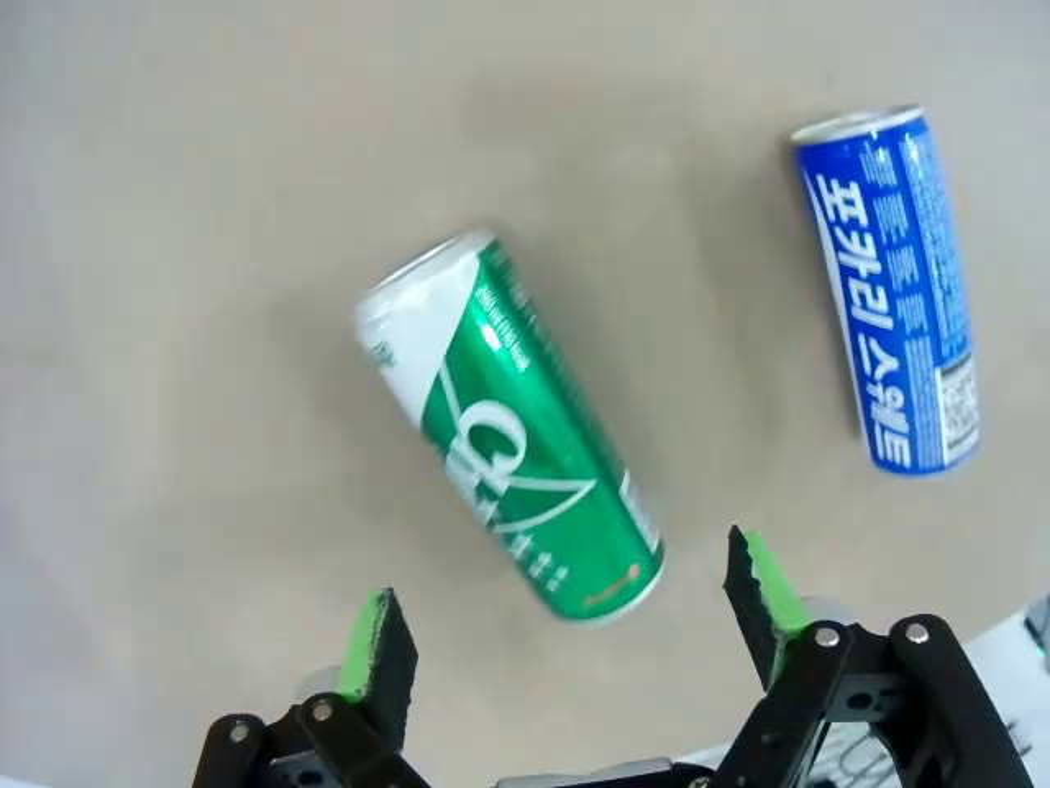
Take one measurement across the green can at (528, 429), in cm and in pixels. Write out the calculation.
True size ≈ 4.9 cm
Edge pixels: (449, 479), (582, 397)
Apparent size = sqrt((582 - 449)^2 + (479 - 397)^2) = 156 px
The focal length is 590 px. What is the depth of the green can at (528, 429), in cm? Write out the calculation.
Depth = focal length * true size / apparent size = 590 * 4.9 / 156 = 18.5 cm
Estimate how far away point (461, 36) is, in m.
0.179
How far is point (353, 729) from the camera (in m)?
0.083
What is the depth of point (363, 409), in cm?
22.4
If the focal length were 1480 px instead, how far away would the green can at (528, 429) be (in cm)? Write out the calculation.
Depth = focal length * true size / apparent size = 1480 * 4.9 / 156 = 46.5 cm
